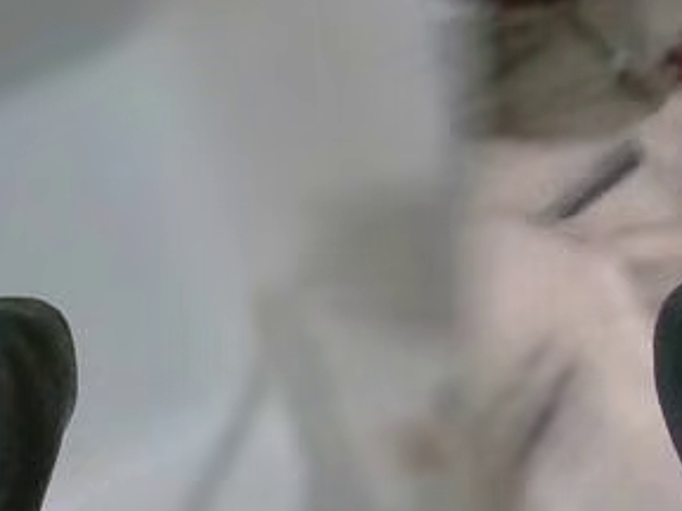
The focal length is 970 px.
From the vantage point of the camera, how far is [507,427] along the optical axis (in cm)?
99.9

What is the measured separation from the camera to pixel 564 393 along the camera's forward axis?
102.4cm

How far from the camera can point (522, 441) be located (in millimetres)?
986

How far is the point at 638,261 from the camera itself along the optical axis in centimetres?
115.8

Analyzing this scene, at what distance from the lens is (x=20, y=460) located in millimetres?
83

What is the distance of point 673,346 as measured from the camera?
0.10 m
